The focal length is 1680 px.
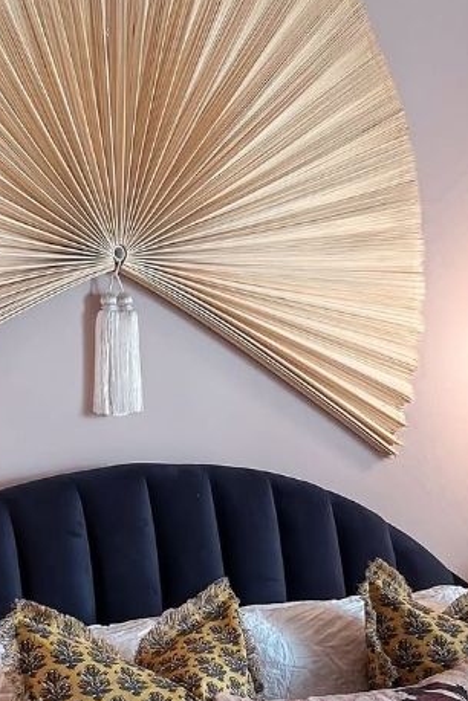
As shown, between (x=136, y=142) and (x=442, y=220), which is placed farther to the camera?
(x=442, y=220)

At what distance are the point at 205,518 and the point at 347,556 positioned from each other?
0.37 m

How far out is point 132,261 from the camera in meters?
3.11

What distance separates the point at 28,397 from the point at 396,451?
2.97ft

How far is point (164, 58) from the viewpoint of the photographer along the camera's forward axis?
3.16 meters

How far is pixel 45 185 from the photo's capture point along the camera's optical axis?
299 cm

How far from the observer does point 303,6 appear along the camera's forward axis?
3.37m

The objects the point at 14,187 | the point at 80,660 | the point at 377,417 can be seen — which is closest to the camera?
the point at 80,660

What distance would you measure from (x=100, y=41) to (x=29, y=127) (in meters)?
0.23

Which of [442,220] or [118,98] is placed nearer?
[118,98]

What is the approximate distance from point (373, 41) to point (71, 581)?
133 centimetres

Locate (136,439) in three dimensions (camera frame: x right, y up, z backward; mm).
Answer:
(-183, -167, -3162)

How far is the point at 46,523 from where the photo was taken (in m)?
2.90

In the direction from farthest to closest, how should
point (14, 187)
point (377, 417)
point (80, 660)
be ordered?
point (377, 417) → point (14, 187) → point (80, 660)

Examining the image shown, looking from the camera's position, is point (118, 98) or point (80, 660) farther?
point (118, 98)

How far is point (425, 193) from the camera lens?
363cm

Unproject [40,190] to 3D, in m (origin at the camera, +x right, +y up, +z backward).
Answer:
(-0.34, 0.28, -2.98)

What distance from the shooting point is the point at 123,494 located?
3.01 metres

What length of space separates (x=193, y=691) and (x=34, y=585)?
47 centimetres

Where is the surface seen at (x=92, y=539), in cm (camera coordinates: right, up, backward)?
(-25, -34, -297)

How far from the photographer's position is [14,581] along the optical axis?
2839mm

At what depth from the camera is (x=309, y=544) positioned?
10.6 ft

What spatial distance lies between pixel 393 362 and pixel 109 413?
74 centimetres
